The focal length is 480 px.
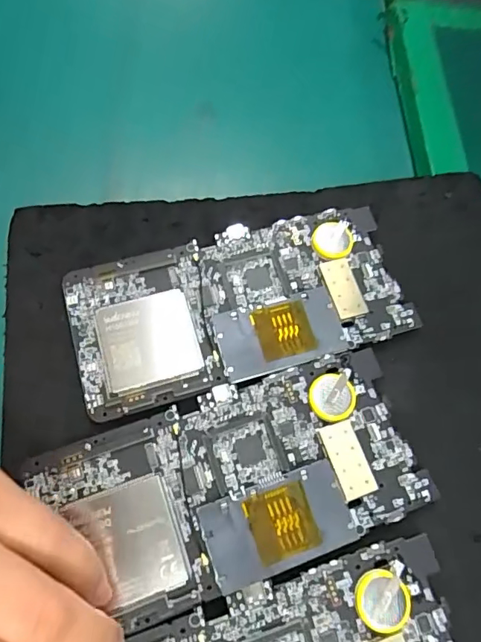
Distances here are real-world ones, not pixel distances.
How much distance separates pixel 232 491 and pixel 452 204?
0.611 ft

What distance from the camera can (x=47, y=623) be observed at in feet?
0.458

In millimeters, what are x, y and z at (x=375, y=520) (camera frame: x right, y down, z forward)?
(55, 81, 199)

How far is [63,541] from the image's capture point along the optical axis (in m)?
0.160

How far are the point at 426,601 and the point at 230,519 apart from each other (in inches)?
3.16

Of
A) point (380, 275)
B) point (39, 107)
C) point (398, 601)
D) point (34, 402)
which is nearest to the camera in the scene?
point (398, 601)

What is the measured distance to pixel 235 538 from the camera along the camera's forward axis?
0.189m

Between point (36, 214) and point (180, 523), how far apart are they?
0.164 metres

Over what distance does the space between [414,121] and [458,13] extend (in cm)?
7.7

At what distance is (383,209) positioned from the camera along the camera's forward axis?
0.834 feet

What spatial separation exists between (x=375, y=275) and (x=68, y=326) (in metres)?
0.148

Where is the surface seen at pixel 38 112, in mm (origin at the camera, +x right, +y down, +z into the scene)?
(-522, -540, 1235)

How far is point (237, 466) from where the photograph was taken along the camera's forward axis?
20.2cm

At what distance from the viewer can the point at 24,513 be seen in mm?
158

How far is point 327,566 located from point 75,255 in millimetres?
178

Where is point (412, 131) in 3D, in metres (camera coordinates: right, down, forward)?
(0.120, -0.133, 0.337)

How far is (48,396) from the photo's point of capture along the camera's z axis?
0.697ft

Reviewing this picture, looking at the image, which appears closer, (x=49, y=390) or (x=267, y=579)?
(x=267, y=579)

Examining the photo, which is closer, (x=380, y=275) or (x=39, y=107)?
(x=380, y=275)

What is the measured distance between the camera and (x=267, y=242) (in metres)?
0.241

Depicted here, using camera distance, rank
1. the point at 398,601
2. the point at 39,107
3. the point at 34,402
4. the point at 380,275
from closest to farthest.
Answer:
the point at 398,601
the point at 34,402
the point at 380,275
the point at 39,107

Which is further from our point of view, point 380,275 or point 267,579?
point 380,275

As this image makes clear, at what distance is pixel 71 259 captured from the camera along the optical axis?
9.25 inches
